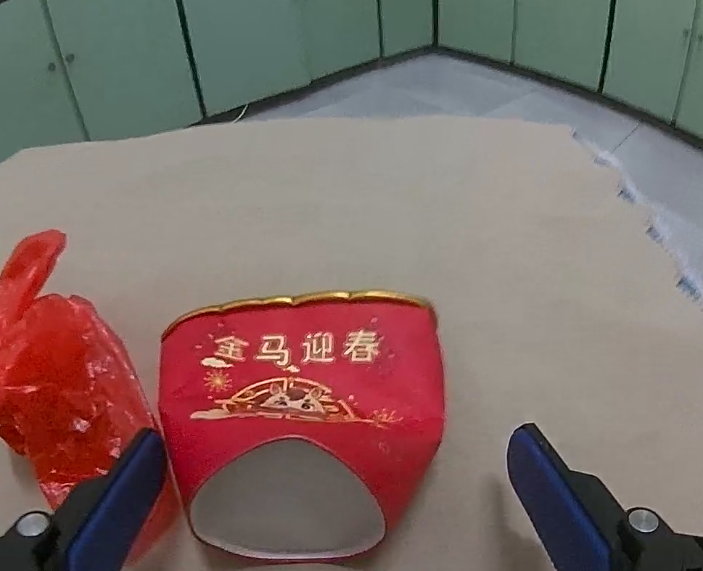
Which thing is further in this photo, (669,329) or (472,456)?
(669,329)

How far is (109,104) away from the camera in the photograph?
4.037 ft

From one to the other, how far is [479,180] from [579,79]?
195.9cm

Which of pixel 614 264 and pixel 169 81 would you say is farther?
pixel 169 81

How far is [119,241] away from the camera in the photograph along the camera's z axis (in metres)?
0.22

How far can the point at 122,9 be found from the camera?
3.525 feet

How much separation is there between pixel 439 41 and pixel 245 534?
2.52m

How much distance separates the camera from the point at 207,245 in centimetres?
21.1

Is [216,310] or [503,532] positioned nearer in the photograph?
[503,532]

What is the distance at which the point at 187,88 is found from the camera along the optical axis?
55.14 inches

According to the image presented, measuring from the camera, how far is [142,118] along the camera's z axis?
4.410 ft

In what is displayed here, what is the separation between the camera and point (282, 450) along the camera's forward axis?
95mm

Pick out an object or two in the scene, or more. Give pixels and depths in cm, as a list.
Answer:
- worktop (482,215): 21.0 cm
- red paper cup (301,392): 10.7 cm
- crumpled red bag (62,383): 10.8 cm

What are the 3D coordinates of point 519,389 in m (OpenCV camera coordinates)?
(0.057, 0.035, 0.140)

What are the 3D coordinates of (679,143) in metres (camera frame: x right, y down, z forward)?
(1.401, -0.622, 1.450)

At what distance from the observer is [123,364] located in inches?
4.86

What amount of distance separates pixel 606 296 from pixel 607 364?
0.117ft

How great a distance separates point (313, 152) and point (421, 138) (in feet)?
0.23
